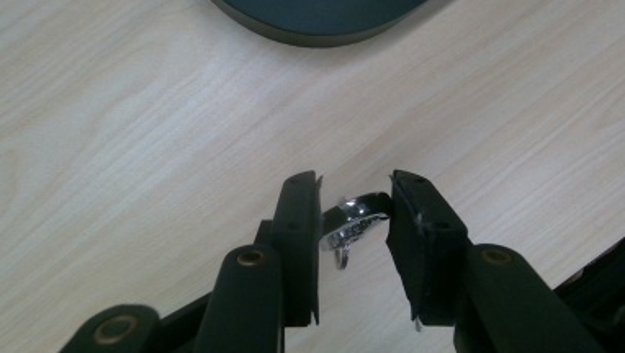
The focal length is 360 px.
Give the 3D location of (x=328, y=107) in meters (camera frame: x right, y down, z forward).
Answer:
(0.009, -0.038, 0.192)

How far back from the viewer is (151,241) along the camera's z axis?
0.641ft

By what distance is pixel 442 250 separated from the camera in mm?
75

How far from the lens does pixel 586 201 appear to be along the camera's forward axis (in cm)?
21.2

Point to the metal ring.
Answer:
(352, 224)

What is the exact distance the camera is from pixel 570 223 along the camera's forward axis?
0.213m

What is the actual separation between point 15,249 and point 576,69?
326 mm

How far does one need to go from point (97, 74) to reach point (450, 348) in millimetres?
255

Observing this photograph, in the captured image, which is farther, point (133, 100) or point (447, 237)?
point (133, 100)

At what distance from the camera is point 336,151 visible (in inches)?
7.72

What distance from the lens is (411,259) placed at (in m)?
0.085

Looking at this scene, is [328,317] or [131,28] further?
[328,317]

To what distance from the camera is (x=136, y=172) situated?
189 mm

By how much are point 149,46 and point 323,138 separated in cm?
10.0

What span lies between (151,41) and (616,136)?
0.882ft

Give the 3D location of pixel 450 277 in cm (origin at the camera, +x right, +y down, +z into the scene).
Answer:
(3.0, 2.2, 7.6)

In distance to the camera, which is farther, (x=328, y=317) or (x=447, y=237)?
(x=328, y=317)

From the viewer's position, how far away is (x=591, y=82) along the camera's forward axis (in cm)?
20.2
